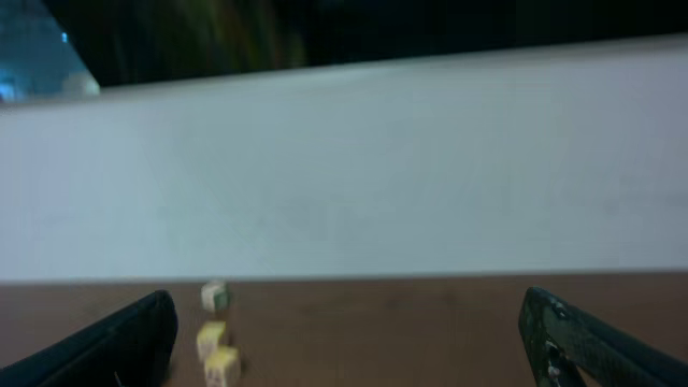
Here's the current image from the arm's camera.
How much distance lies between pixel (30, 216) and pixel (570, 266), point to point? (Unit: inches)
40.5 inches

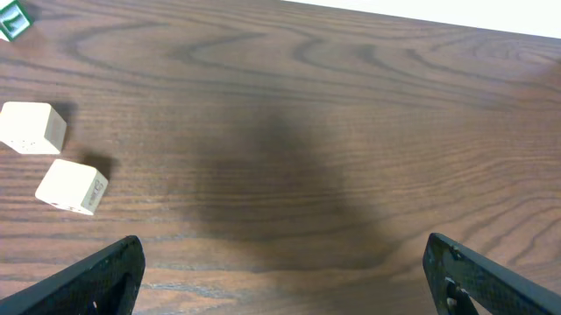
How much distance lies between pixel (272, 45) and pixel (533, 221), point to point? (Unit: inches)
14.5 inches

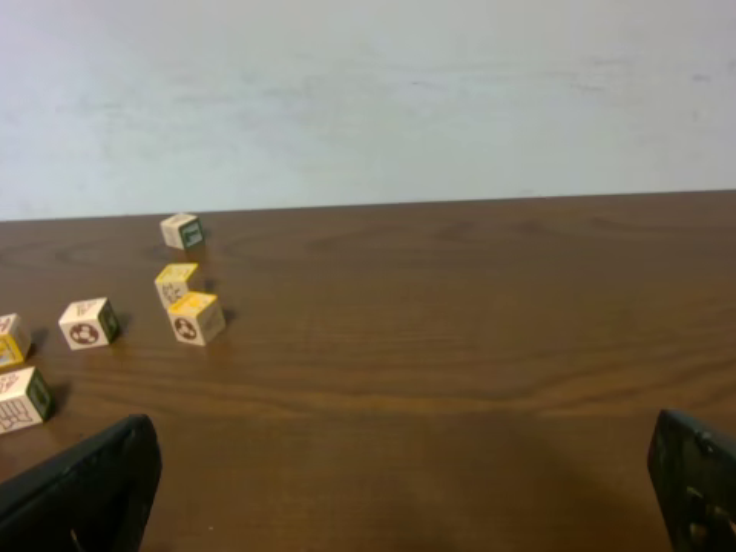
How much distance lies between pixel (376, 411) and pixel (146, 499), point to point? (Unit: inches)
9.7 inches

